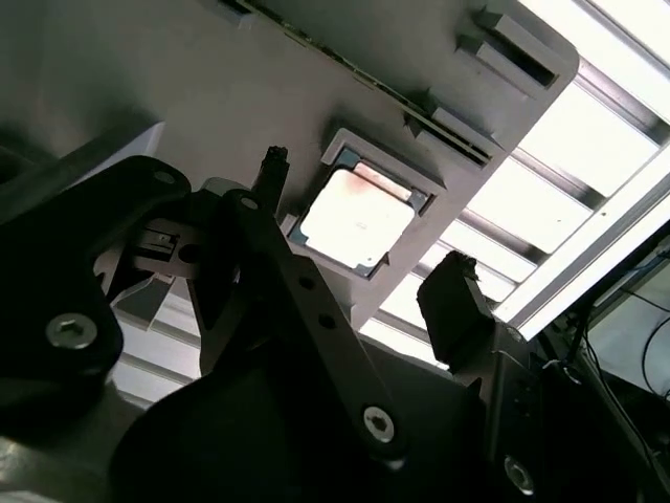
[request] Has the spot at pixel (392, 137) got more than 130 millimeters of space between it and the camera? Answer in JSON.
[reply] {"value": true}
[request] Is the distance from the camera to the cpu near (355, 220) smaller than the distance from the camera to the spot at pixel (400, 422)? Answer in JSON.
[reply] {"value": false}
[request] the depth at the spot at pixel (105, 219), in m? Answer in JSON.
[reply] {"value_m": 0.082}
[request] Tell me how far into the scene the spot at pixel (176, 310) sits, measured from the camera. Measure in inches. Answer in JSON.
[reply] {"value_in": 10.0}
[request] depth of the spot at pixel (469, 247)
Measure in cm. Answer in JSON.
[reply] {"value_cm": 22.6}
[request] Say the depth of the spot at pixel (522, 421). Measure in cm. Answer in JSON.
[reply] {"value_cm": 8.0}
